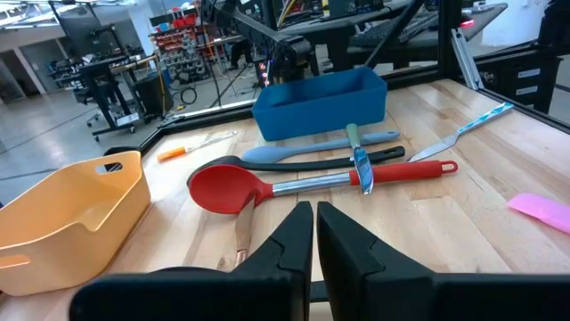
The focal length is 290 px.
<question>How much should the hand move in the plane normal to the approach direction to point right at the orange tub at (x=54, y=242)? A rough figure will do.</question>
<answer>25 centimeters left; 12 centimeters down</answer>
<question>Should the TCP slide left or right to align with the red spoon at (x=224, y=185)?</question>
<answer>Left</answer>
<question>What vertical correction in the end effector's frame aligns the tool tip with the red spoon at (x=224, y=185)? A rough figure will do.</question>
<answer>10 centimeters down</answer>
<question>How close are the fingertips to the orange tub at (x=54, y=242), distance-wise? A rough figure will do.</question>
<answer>31 centimeters</answer>
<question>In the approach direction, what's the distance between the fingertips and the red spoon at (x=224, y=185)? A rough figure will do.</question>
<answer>25 centimeters</answer>
